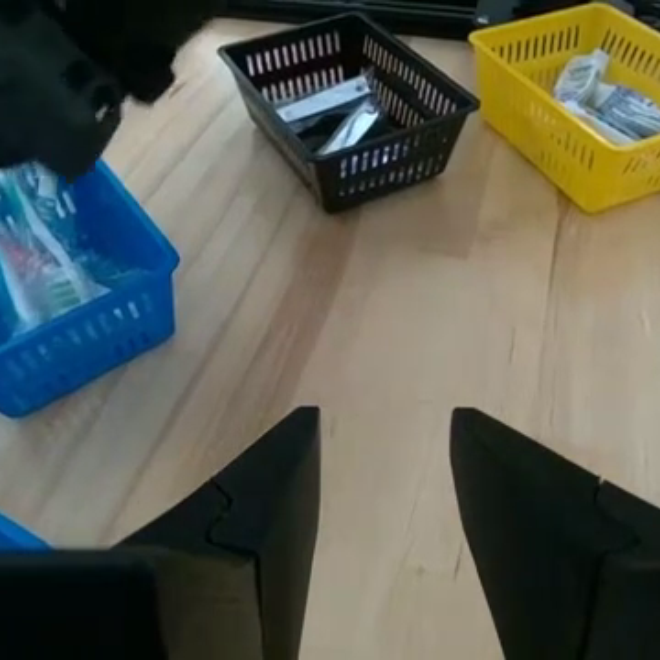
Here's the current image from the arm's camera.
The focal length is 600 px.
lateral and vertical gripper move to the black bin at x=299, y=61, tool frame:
left: 3.7 centimeters and up: 9.7 centimeters
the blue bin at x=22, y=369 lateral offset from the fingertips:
left: 14.7 centimeters
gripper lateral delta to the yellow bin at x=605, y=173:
right: 13.8 centimeters
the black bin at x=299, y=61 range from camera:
43.7 centimeters
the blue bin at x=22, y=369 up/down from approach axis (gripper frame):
down: 4.6 centimeters
